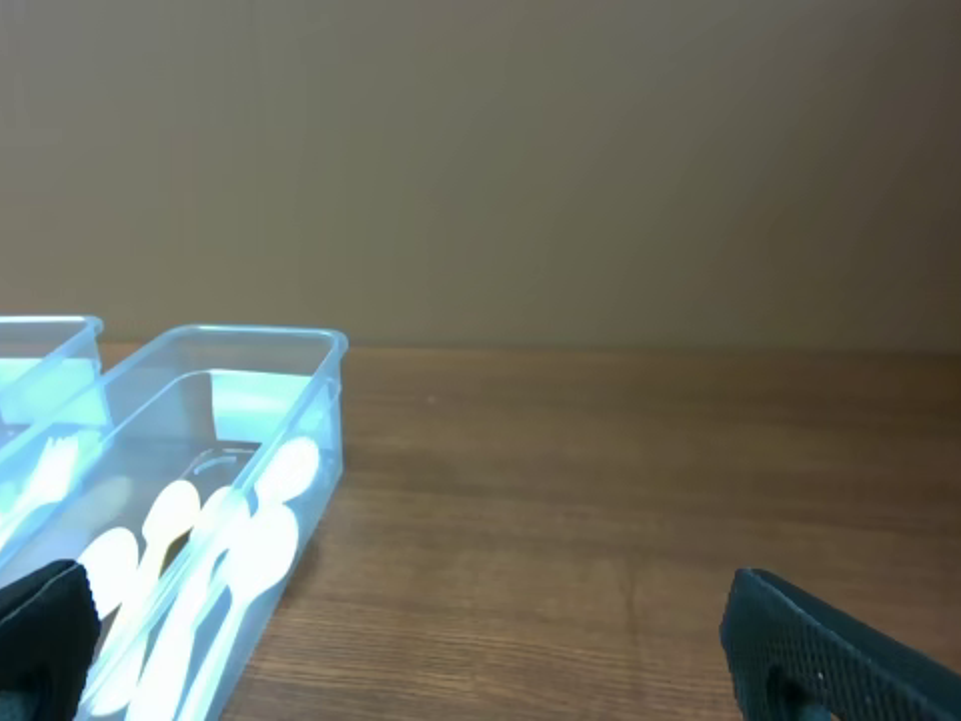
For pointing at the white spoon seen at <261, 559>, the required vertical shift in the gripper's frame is down.
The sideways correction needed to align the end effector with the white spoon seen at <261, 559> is 2.9 inches left.
